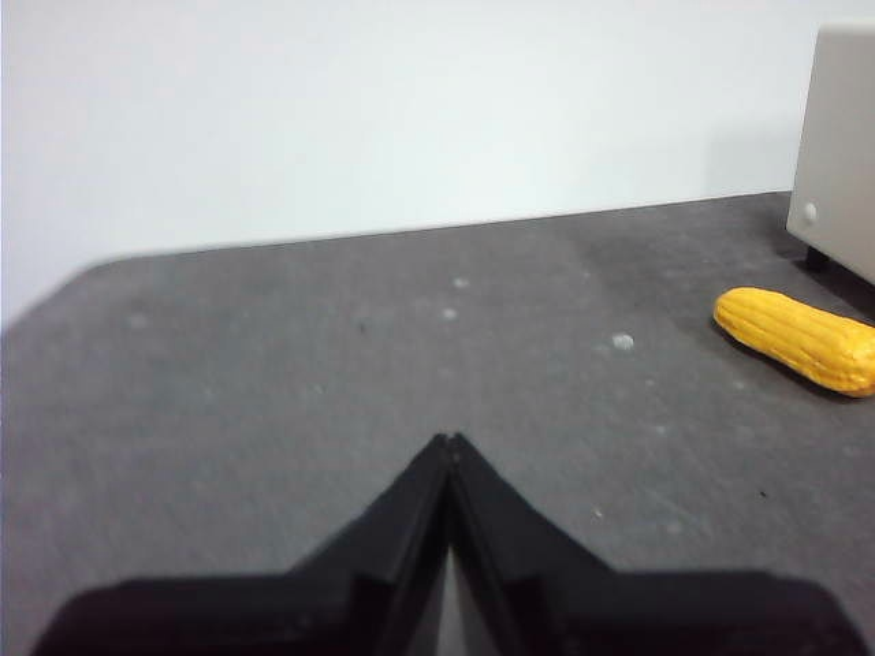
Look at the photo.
lateral correction for the yellow corn cob at x=827, y=347: right
tool tip to the yellow corn cob at x=827, y=347 along axis (centimetres): 24.1
